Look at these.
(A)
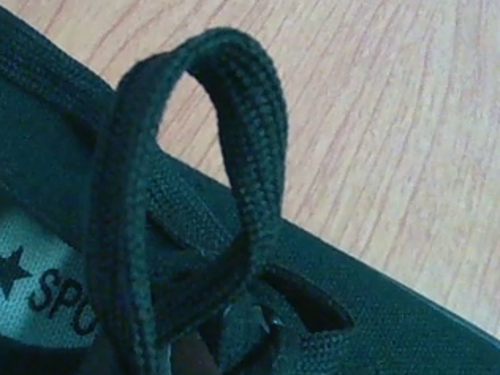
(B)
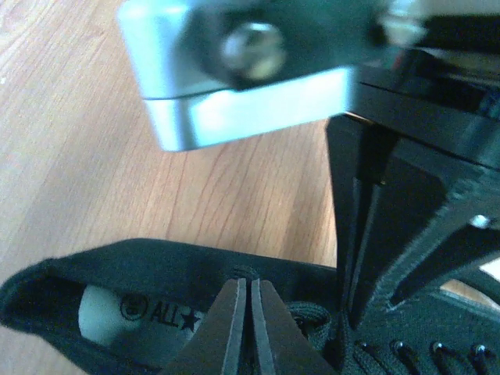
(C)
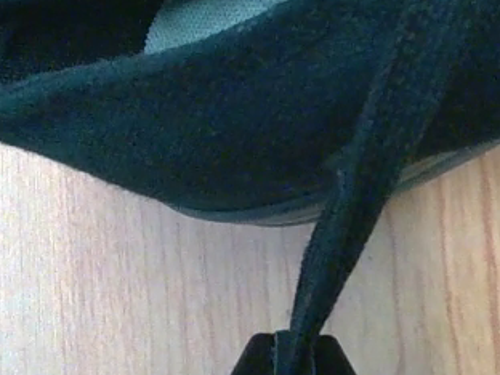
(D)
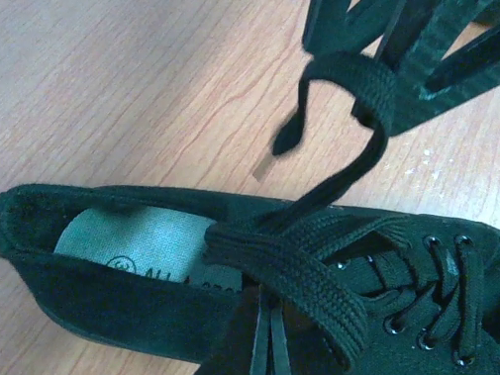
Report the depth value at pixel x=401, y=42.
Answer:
About 7.7 cm
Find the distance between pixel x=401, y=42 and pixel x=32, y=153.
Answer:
About 18.3 cm
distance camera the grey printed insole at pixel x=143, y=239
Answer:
About 17.1 cm
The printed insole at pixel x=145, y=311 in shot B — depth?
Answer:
About 14.7 cm
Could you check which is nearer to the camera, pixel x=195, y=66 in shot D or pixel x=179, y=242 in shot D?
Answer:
Pixel x=179, y=242 in shot D
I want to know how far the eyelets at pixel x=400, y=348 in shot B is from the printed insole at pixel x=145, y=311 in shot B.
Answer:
About 11.4 cm
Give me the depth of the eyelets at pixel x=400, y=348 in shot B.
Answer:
About 12.2 cm
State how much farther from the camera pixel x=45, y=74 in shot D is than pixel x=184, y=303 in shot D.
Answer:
About 6.8 cm
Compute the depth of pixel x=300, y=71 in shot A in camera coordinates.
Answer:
About 18.9 cm
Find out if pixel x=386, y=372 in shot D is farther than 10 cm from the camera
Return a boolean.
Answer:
True
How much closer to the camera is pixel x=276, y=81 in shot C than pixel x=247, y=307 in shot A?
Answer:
2.6 cm
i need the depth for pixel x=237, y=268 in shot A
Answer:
About 8.4 cm
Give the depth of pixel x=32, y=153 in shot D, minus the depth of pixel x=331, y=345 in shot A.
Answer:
9.0 cm
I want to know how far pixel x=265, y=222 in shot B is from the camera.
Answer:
About 18.4 cm
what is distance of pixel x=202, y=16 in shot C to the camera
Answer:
About 10.0 cm
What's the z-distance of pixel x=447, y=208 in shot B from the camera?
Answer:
About 6.4 cm
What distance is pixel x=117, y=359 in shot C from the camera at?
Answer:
About 16.8 cm
